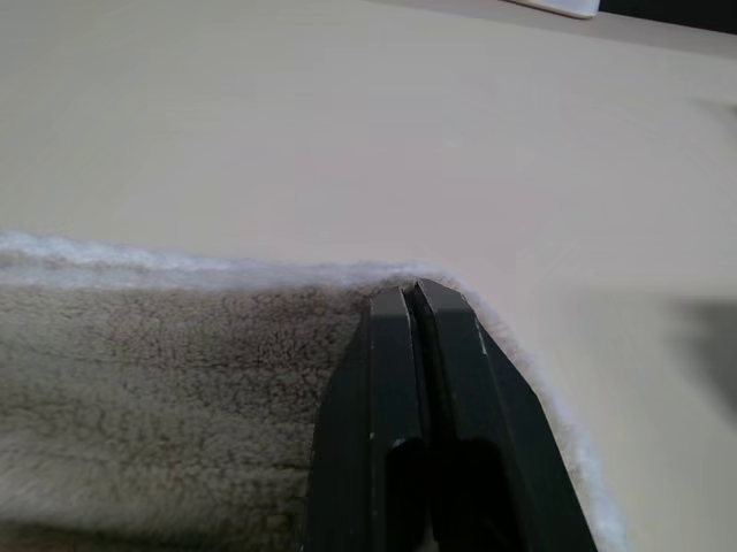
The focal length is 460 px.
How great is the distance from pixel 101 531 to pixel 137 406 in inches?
0.79

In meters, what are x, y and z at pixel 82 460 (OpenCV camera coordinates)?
(-0.045, 0.030, 0.073)

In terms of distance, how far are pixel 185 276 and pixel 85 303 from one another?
0.068ft

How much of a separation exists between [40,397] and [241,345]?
0.117 feet

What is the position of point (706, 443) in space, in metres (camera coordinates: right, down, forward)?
(0.079, 0.038, 0.102)

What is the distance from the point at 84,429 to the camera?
7.6 cm

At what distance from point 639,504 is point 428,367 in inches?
2.10

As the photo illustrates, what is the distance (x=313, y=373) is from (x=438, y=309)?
0.029m

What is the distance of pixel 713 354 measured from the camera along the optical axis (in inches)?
4.91

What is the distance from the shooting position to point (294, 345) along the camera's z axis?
93 millimetres

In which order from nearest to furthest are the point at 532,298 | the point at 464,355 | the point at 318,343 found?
the point at 464,355
the point at 318,343
the point at 532,298

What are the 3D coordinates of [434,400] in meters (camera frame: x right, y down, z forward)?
(0.010, 0.018, 0.065)

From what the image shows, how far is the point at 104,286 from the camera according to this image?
9.9 centimetres

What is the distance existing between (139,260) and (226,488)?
5.9 cm

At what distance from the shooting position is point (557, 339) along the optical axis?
0.386 feet

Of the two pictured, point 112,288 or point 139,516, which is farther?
point 112,288

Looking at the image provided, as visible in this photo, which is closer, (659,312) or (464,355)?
(464,355)

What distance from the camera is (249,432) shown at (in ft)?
0.259

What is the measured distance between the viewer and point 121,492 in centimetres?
7.0

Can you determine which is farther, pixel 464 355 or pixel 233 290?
pixel 233 290

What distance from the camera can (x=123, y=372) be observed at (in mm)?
86

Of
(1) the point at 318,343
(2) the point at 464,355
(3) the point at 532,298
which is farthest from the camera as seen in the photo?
(3) the point at 532,298

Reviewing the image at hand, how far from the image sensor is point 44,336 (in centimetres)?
9.0
